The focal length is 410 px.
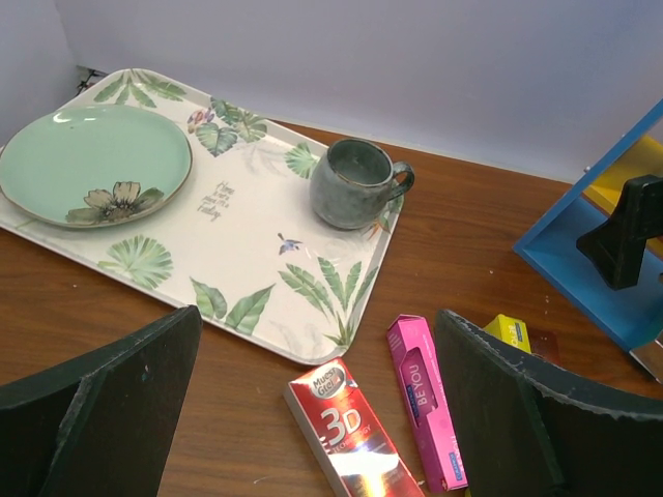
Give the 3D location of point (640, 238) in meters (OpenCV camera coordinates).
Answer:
(0.245, -0.011, 0.323)

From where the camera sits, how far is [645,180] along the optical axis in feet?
1.005

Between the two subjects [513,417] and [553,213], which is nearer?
[513,417]

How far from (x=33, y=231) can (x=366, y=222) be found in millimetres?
356

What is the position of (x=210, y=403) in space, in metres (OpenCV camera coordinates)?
(-0.117, 0.139, 0.368)

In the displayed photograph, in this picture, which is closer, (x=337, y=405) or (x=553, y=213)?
(x=337, y=405)

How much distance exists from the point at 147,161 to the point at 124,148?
35mm

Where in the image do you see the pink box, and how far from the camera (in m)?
(426, 399), 0.389 m

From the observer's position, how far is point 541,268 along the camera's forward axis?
1.812 feet

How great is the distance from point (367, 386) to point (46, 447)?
1.202 ft

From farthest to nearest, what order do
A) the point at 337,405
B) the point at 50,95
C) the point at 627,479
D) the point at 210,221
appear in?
the point at 50,95 → the point at 210,221 → the point at 337,405 → the point at 627,479

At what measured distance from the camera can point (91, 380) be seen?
8.2 centimetres

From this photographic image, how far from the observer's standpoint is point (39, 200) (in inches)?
16.57

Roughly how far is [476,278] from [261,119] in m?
0.371

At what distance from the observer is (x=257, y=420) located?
0.368 m

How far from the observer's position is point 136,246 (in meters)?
0.431

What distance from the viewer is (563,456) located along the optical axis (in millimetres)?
66

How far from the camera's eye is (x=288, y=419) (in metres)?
0.375
